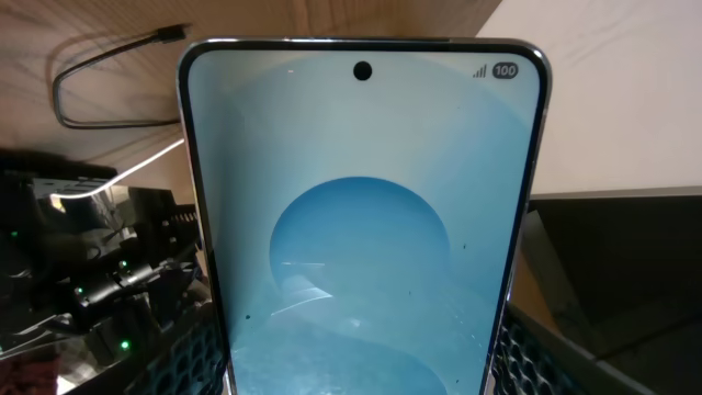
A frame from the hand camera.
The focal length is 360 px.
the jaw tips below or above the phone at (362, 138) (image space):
below
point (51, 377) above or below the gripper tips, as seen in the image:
below
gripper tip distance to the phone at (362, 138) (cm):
5.2
